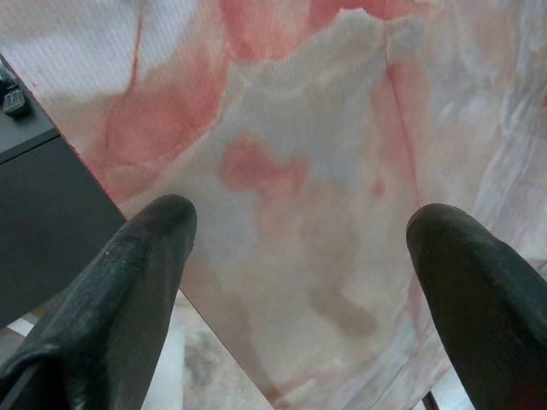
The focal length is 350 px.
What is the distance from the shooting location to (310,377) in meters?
0.24

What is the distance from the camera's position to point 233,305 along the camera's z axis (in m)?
0.16

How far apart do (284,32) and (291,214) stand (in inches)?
2.91

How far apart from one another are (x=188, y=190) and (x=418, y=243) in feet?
0.25

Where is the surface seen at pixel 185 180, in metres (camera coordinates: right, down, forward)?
(-0.031, -0.009, 0.117)

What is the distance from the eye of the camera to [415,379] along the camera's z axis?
40.1cm

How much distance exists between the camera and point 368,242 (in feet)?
0.67

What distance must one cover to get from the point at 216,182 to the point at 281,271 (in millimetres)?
64

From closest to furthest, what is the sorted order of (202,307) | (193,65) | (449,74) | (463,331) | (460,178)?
1. (463,331)
2. (193,65)
3. (202,307)
4. (449,74)
5. (460,178)

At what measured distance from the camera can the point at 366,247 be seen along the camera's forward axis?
0.668ft

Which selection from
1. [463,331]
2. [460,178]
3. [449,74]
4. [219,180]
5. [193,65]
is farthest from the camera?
[460,178]

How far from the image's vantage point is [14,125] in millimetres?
673

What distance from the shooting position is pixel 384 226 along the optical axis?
0.672 feet

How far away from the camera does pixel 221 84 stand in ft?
0.36

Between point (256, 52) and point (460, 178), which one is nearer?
point (256, 52)

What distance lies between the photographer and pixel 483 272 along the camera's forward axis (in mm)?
67

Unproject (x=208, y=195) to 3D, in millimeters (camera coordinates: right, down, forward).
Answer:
(-25, -4, 125)

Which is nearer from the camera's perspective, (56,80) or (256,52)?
(56,80)

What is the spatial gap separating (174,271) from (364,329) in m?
0.20

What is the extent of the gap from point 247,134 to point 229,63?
25 mm

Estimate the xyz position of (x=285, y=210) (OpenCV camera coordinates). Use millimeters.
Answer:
(4, 2, 152)

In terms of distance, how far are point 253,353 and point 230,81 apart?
0.458 feet

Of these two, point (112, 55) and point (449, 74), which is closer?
point (112, 55)
